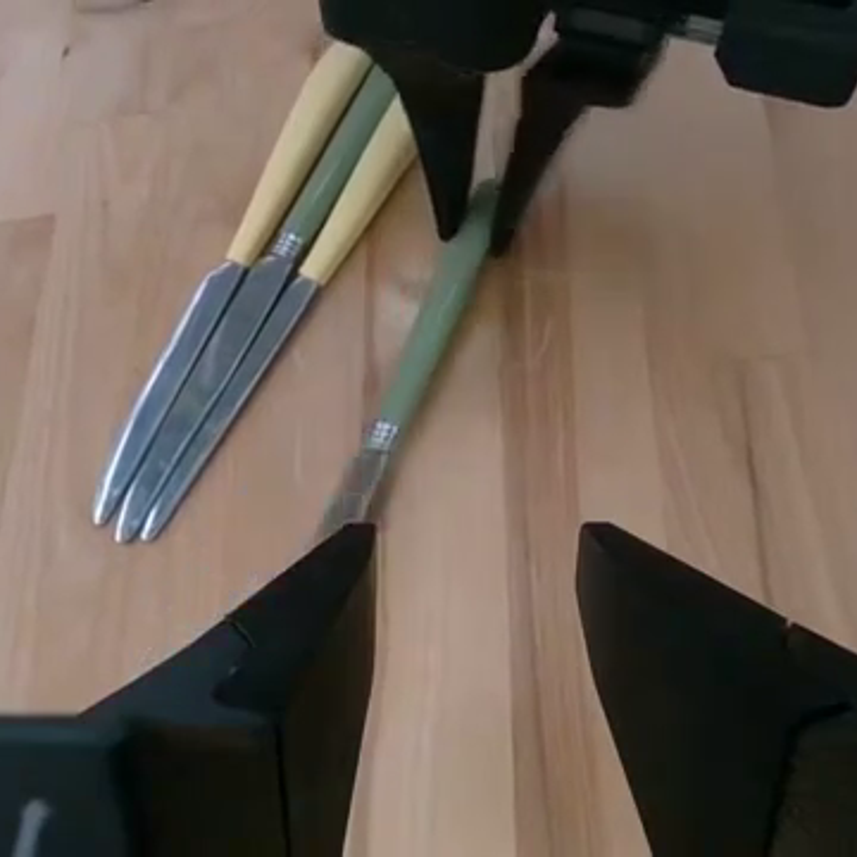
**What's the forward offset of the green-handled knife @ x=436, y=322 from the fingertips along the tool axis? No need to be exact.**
7 inches in the pointing direction.

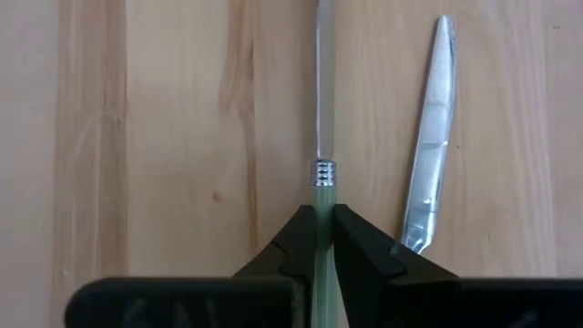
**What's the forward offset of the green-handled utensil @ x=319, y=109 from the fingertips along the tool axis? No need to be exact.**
1 inch in the pointing direction.

